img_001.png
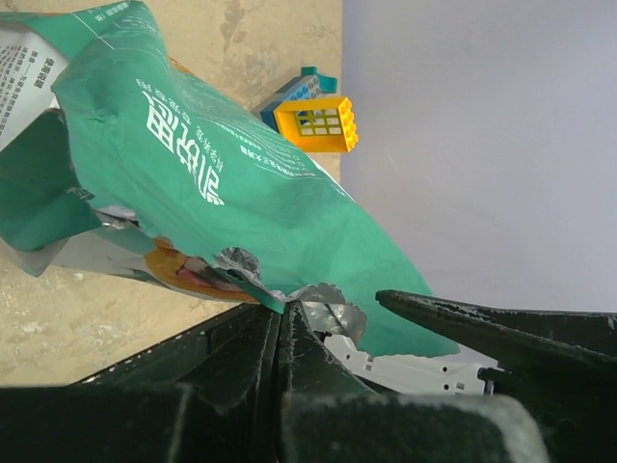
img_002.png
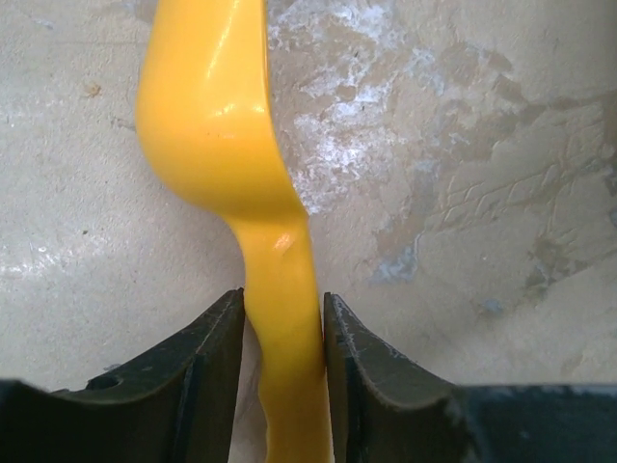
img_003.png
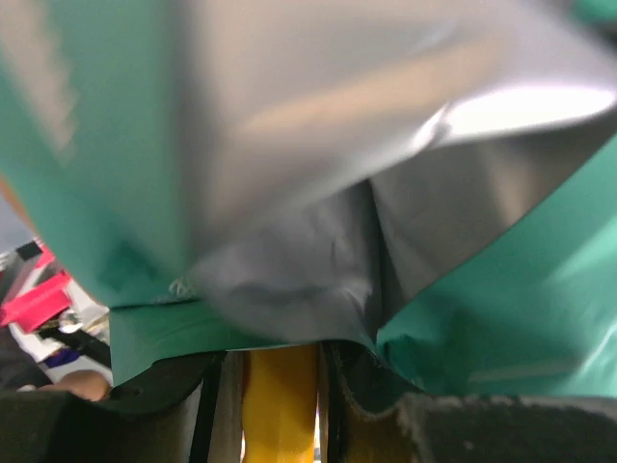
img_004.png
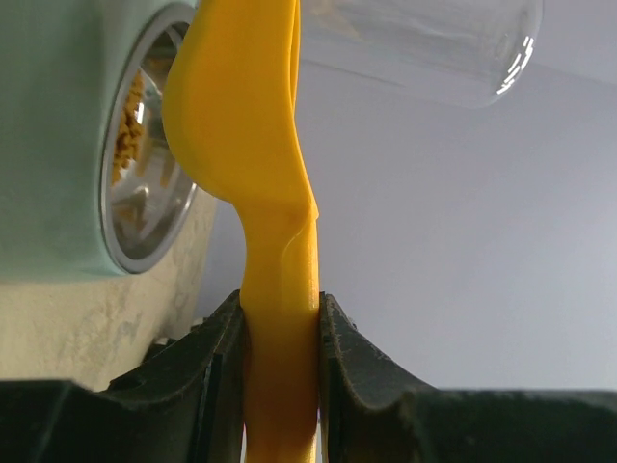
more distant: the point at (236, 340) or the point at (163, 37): point at (163, 37)
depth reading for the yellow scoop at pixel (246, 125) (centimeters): 11.1
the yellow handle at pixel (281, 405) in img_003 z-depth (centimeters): 11.4
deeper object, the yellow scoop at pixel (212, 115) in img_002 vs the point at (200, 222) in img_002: point at (200, 222) in img_002
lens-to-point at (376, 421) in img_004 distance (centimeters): 4.1
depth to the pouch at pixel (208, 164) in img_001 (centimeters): 13.5
